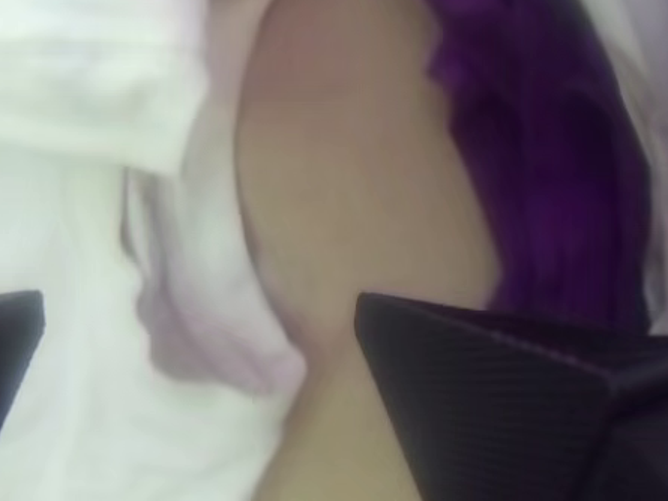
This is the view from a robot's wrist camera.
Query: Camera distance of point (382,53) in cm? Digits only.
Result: 16.9
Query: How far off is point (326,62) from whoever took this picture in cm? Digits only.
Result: 16.9
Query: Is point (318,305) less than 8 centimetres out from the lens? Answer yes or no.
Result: No
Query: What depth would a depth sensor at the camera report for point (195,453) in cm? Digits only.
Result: 20.5
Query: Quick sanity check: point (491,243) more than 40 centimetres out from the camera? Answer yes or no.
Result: No
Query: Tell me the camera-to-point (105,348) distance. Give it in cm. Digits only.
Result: 18.7
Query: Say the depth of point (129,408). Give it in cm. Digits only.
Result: 19.5
